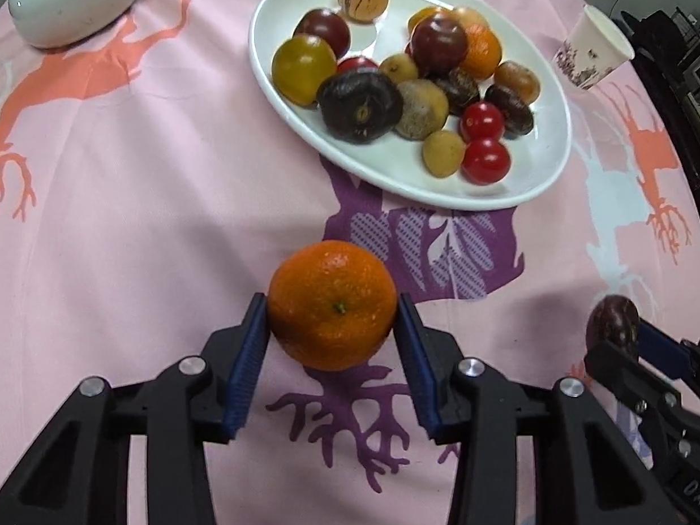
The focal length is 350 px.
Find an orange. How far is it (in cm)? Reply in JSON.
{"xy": [331, 296], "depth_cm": 10.1}
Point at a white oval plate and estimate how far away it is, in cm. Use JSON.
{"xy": [388, 163], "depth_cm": 20.5}
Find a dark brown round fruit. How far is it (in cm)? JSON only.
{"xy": [360, 102], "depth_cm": 18.2}
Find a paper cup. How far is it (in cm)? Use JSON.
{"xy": [596, 48], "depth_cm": 23.5}
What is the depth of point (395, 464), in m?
0.14
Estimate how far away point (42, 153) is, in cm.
17.4
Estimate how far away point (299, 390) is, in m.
0.15
